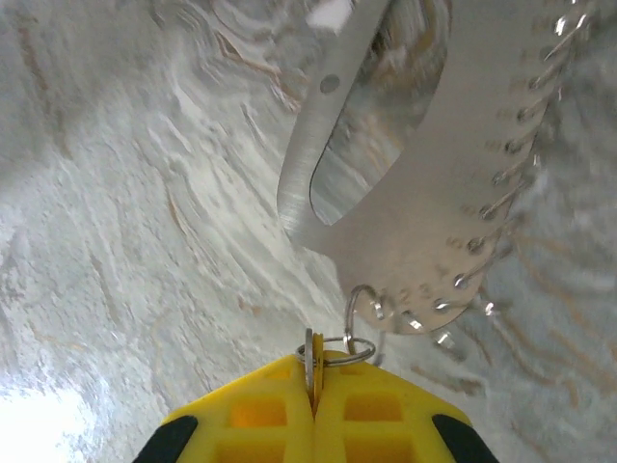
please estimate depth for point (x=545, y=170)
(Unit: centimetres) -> Roughly 12.1 cm.
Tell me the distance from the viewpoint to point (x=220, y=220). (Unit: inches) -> Roughly 6.7 in.
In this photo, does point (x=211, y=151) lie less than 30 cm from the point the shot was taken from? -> Yep.
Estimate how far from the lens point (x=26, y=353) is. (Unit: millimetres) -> Roughly 212 mm.
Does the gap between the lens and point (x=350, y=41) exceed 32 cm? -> Nope.
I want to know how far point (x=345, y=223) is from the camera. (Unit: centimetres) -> Roughly 14.5 cm.
